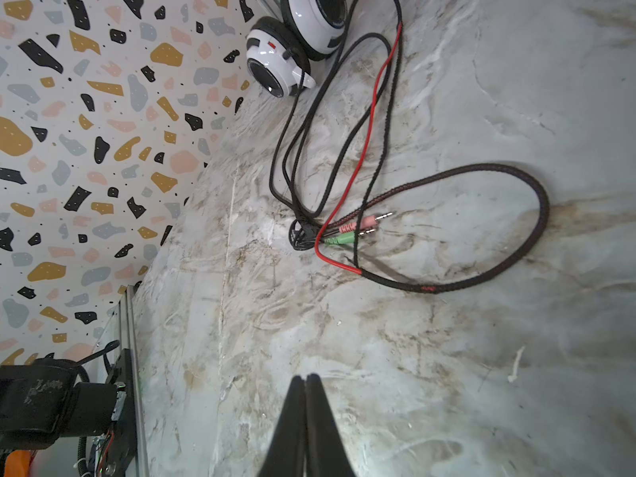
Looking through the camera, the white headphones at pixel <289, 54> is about 351 millimetres away.
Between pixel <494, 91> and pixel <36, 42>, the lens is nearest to pixel <494, 91>.
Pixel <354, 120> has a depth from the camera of 302 millimetres.
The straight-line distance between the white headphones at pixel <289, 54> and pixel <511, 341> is 374 millimetres.
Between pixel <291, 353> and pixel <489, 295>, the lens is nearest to pixel <489, 295>.
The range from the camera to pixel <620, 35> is 166 millimetres.
